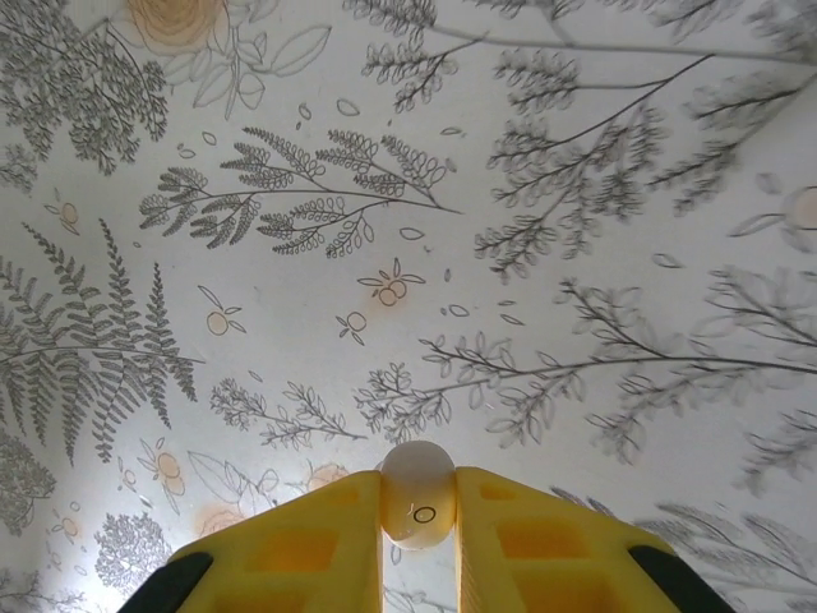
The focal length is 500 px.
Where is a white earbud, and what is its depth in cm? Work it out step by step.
Pixel: (419, 492)
Edges: (418, 441), (418, 548)
Size in the image = 548 - 441 = 107 px
True size ~ 2.0 cm
Depth = focal length * true size / size in the image = 500 * 2.0 / 107 = 9.3 cm
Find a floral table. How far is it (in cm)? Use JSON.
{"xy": [383, 192], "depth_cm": 13.2}
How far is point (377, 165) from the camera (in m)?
0.13
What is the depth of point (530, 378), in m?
0.13
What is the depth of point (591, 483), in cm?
12.7
